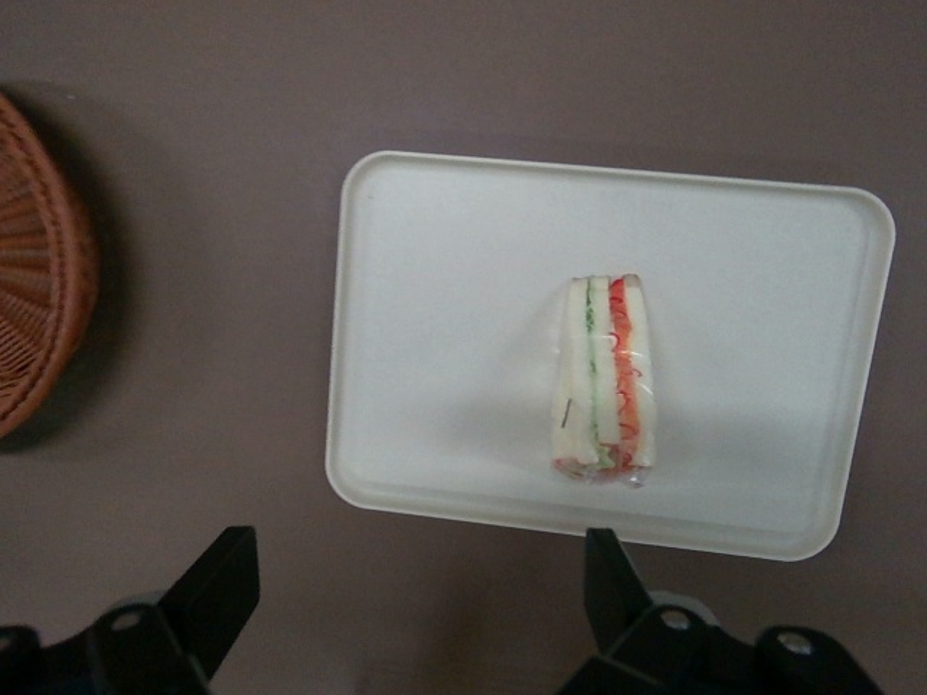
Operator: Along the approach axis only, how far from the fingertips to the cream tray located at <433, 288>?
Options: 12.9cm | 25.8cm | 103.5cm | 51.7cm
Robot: 25.8cm
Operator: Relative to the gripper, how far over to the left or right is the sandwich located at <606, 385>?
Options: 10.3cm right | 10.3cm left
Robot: 10.3cm right
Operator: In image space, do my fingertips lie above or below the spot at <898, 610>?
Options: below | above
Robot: above
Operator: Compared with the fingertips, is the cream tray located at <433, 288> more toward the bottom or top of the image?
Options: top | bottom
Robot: top
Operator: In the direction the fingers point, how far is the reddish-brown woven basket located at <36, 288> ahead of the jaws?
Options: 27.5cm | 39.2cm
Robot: 27.5cm
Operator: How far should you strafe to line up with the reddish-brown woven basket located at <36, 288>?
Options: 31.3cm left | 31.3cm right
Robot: 31.3cm left
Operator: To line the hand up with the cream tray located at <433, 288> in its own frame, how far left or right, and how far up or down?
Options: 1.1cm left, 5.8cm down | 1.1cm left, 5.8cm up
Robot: 1.1cm left, 5.8cm up
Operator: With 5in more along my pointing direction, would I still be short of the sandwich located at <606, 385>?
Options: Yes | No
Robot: Yes
